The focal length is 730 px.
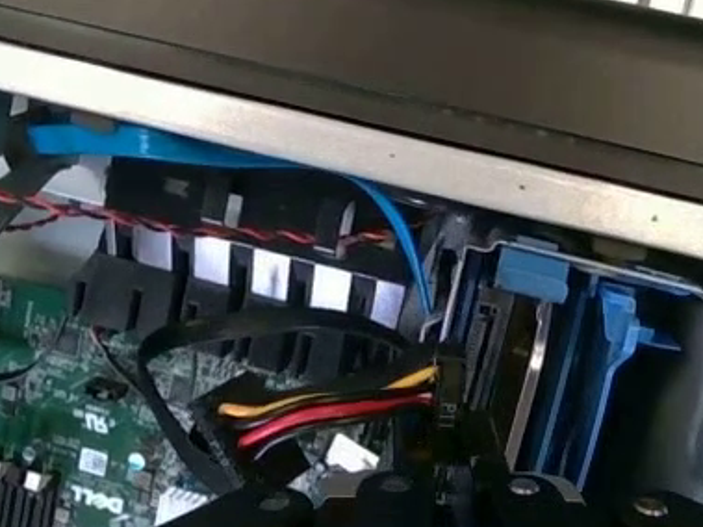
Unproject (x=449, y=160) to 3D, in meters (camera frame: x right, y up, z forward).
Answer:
(0.021, 0.022, 0.152)

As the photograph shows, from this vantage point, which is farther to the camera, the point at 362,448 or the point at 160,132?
the point at 362,448

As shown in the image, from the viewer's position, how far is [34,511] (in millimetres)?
358

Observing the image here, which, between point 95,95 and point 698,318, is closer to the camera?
point 95,95

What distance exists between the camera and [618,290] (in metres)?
0.182

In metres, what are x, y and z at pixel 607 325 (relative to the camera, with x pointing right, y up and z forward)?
(0.065, -0.016, 0.183)

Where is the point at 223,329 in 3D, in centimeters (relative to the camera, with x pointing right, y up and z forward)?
(-4.2, -2.2, 24.5)

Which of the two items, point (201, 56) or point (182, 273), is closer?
point (201, 56)

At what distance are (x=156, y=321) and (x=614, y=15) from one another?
17.6 centimetres

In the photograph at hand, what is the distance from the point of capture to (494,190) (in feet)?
0.497

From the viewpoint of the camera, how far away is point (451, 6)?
0.486 feet

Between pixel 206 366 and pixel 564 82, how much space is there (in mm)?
232

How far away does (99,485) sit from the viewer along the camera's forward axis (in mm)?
353

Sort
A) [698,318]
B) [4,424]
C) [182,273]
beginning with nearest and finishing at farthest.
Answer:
1. [698,318]
2. [182,273]
3. [4,424]

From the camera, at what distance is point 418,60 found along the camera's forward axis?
0.149 metres

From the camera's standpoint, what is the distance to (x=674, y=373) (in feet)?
0.676

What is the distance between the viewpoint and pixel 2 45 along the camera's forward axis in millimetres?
167

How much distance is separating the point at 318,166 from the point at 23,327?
9.60 inches

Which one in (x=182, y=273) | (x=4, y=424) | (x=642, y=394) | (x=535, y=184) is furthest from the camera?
(x=4, y=424)

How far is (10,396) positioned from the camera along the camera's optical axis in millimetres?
352

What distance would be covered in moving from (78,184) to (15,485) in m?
0.170

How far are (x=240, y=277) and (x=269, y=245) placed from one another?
20 millimetres
